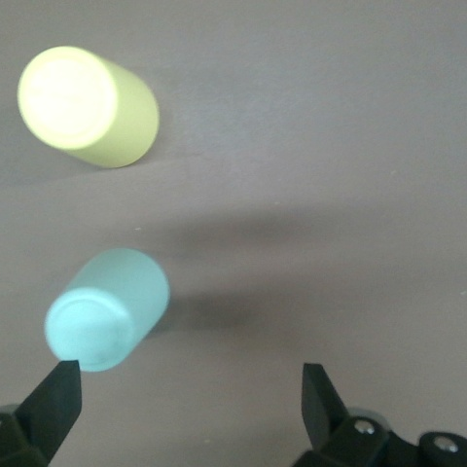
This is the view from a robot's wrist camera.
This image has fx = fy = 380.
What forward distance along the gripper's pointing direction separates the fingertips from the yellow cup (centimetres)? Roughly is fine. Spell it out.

Six centimetres

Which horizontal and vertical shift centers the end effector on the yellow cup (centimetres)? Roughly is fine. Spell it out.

Six centimetres to the left, thirteen centimetres up

